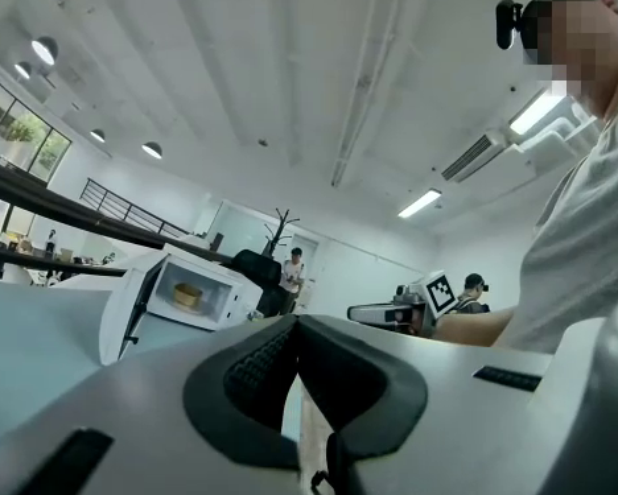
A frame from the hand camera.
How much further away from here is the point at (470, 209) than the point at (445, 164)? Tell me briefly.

Around 1.9 ft, I think.

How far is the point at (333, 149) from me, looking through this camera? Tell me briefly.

Looks like 11.9 ft.

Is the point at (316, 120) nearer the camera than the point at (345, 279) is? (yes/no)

yes

